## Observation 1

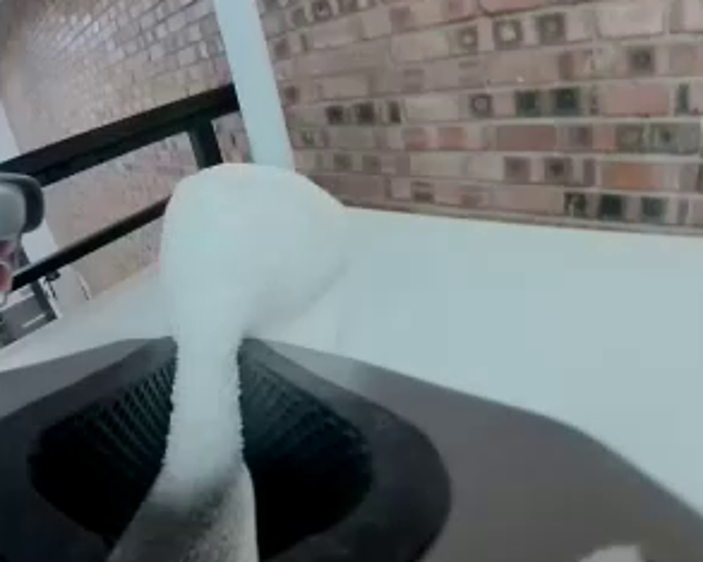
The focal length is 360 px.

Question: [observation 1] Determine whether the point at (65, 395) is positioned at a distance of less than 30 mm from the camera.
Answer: No.

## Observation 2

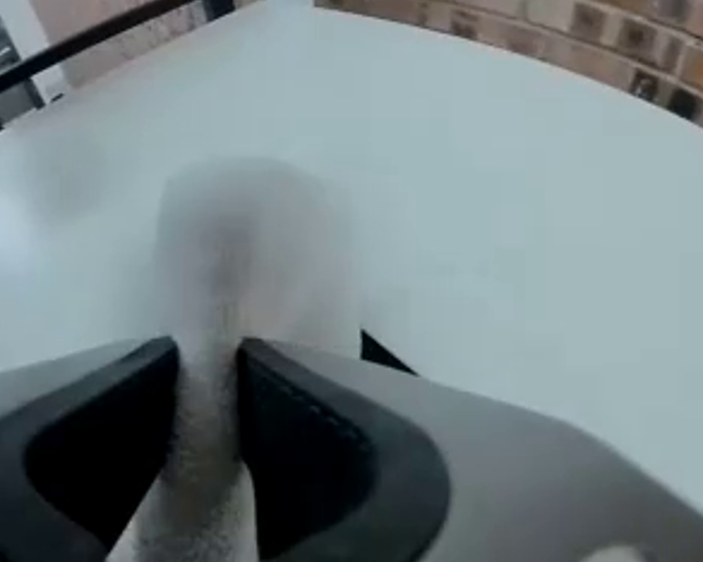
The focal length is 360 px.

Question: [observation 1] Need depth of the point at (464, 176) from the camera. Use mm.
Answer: About 734 mm.

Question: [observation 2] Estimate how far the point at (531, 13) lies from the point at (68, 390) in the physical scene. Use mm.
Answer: About 675 mm.

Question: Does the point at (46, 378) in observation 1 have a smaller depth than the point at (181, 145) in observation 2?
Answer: Yes.

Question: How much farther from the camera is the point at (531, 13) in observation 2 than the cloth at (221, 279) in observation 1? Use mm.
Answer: 360 mm.

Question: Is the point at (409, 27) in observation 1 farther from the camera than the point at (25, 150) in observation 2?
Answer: Yes.

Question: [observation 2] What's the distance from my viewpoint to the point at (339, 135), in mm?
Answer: About 252 mm.

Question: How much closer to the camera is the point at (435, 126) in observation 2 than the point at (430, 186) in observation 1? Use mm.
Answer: 522 mm.

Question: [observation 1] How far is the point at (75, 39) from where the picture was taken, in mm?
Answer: About 1205 mm.

